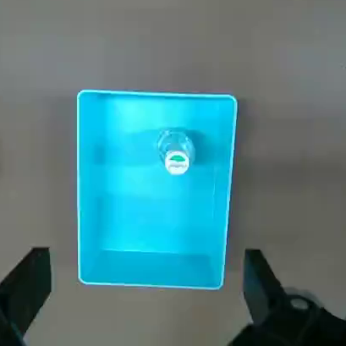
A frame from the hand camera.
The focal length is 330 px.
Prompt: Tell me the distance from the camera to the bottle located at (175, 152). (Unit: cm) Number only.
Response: 43.1

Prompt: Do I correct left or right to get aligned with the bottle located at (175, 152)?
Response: right

